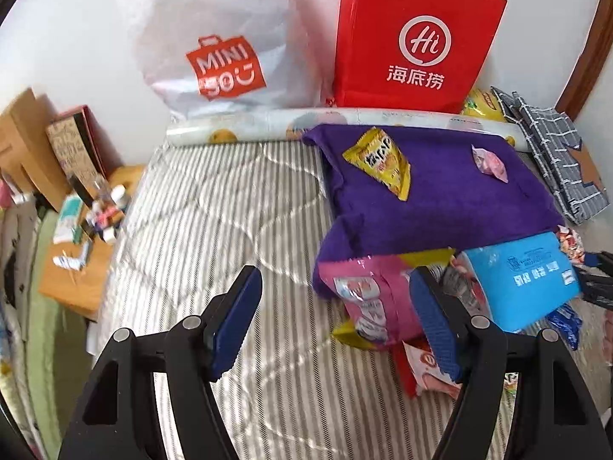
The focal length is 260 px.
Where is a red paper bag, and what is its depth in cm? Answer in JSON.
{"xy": [417, 28], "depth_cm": 30.2}
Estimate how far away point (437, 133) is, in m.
0.366
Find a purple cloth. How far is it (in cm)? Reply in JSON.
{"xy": [459, 207], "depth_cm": 30.9}
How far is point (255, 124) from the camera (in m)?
0.324
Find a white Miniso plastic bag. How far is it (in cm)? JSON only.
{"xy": [218, 36], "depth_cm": 23.9}
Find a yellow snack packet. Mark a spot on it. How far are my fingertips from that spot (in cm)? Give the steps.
Where the fingertips would meet: pixel (335, 270), depth: about 13.1 cm
Yellow snack packet: pixel (377, 155), depth: about 29.3 cm
Ahead = object depth - fingertip depth = 29.3 - 13.1 = 16.2 cm
Right of the fingertips: about 4.7 cm
Down from the fingertips: about -8.9 cm
Straight-line distance = sqrt(ahead^2 + right^2 + down^2) = sqrt(16.2^2 + 4.7^2 + (-8.9)^2) = 19.1 cm
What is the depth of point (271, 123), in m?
0.328
